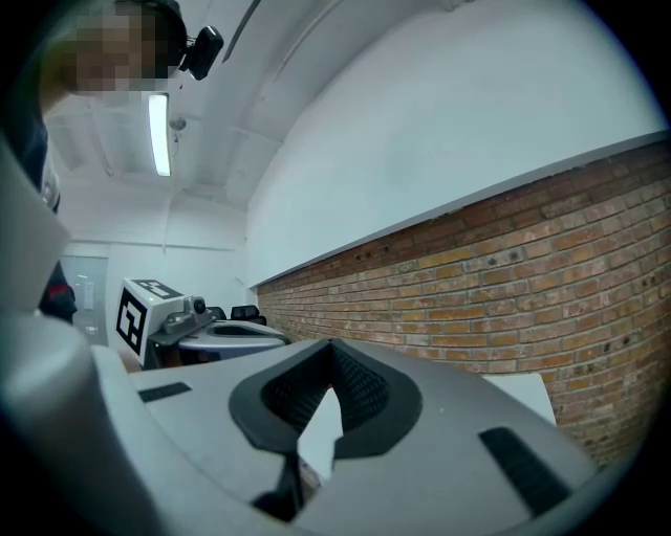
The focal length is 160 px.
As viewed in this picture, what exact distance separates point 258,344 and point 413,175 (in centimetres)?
71.8

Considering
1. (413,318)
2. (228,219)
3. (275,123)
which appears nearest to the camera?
(413,318)

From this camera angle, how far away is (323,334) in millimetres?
1162

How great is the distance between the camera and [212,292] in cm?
217.5

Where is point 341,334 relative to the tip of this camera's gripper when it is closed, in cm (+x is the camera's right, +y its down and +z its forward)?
(4.8, 43.2, 91.3)

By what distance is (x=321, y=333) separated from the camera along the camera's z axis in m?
1.180

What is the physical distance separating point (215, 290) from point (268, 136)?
7.916ft

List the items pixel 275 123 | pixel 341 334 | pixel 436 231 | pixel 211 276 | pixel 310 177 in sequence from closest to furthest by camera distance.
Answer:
1. pixel 436 231
2. pixel 341 334
3. pixel 310 177
4. pixel 275 123
5. pixel 211 276

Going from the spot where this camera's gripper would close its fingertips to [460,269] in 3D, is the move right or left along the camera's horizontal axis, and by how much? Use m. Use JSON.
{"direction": "right", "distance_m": 0.511}

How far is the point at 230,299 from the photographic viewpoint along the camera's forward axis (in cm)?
234.1

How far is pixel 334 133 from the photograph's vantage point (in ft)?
3.079

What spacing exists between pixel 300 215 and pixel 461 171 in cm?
106.8

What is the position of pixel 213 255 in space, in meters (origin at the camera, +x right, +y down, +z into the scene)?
(-2.060, -0.122, 2.292)

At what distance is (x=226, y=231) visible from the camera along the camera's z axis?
8.306ft

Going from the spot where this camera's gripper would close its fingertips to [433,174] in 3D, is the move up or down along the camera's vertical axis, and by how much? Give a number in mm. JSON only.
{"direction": "up", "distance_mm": 389}

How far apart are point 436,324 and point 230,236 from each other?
316.1 centimetres

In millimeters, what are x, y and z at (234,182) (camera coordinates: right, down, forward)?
(-1671, -1336, 2199)

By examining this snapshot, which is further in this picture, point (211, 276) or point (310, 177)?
point (211, 276)

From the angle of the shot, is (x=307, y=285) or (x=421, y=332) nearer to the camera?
(x=421, y=332)

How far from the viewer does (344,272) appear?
1034 mm

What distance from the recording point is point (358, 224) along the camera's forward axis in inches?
30.30

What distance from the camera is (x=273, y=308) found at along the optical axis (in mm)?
1971

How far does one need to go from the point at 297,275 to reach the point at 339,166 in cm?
102.3

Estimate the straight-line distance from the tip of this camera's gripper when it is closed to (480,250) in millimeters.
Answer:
687

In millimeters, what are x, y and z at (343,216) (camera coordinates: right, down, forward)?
(44, -259, 847)

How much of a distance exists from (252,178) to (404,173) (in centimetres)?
250.5
